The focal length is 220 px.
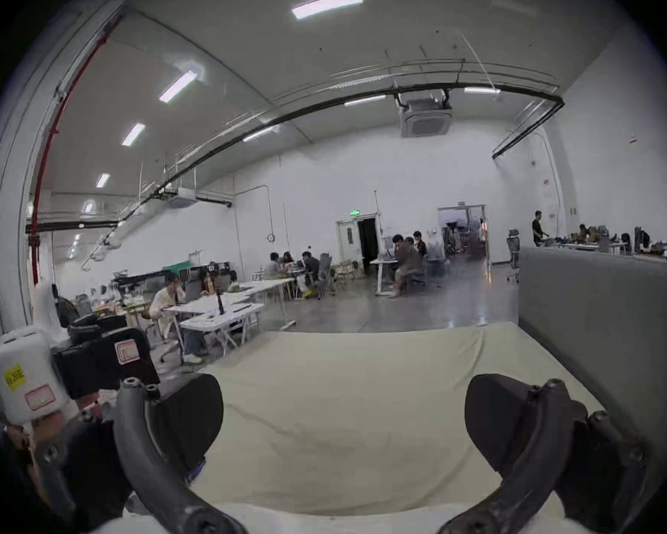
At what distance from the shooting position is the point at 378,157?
21.881ft

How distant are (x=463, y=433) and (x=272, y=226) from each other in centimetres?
848.7

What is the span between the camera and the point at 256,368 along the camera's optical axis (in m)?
1.115

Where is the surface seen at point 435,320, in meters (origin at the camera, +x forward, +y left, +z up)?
(2.747, -1.434, -0.748)

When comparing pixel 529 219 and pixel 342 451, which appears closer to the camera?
pixel 342 451

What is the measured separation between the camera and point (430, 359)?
3.192ft

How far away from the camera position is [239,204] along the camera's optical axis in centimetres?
856.0

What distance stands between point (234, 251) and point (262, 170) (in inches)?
145.01

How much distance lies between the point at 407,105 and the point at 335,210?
4.648m

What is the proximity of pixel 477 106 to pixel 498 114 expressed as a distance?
3.629ft

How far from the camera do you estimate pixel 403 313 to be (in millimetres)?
3272

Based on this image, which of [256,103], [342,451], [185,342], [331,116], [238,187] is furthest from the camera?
[238,187]

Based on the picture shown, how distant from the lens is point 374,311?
359.2 cm

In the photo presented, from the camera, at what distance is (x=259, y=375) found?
1.046m

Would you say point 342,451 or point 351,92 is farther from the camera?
point 351,92

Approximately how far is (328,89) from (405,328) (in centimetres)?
425.5

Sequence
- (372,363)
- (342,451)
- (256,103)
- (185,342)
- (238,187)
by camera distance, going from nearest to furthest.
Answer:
(342,451) → (372,363) → (185,342) → (256,103) → (238,187)

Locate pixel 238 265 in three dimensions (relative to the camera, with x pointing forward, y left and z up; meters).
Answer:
(8.937, 4.173, 0.085)

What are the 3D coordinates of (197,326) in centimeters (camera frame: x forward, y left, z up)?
(125.6, 92.8, -40.2)

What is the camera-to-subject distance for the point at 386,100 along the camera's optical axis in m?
4.872

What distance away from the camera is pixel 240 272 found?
894.1 centimetres

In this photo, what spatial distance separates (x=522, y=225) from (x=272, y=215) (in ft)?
30.289

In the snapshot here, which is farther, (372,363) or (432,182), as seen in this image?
(432,182)
